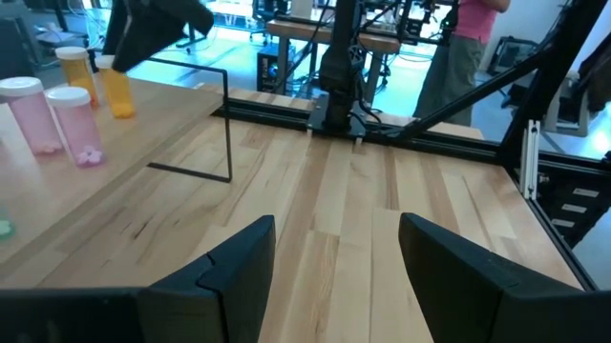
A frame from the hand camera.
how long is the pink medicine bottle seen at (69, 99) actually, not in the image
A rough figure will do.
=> Somewhere around 7 centimetres.
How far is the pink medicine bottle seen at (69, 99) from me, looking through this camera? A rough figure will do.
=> The depth is 23 centimetres.
